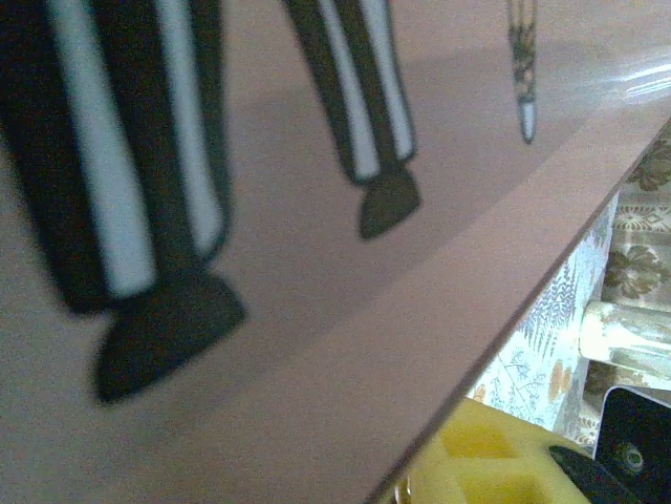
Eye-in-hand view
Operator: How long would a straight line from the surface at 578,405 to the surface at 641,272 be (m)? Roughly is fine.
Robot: 0.19m
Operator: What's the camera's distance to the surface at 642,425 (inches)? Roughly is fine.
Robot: 5in
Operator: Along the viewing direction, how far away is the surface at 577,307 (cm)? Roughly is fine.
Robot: 41cm
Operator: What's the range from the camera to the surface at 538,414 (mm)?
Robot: 353mm
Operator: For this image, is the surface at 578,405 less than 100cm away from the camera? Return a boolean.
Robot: true
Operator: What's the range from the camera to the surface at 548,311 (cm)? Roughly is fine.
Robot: 34cm
